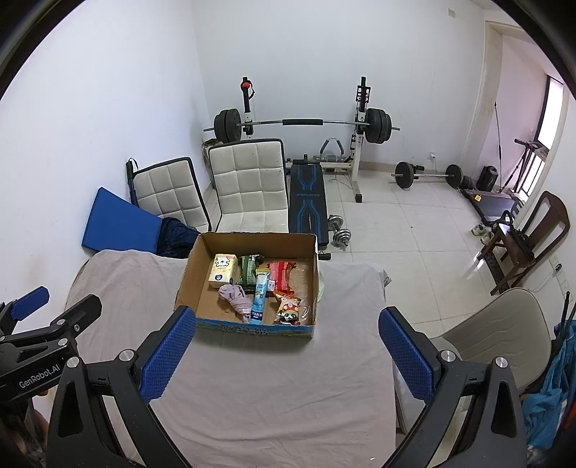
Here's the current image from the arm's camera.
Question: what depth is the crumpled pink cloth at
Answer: about 20.6 inches

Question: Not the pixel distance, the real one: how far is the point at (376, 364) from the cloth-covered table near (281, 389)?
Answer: about 9.1 inches

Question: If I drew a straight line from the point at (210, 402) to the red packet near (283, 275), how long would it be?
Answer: about 14.7 inches

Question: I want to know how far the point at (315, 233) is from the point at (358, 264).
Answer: about 35.2 inches

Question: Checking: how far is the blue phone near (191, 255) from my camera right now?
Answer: not in the image

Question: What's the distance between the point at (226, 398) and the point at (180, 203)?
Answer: about 39.1 inches

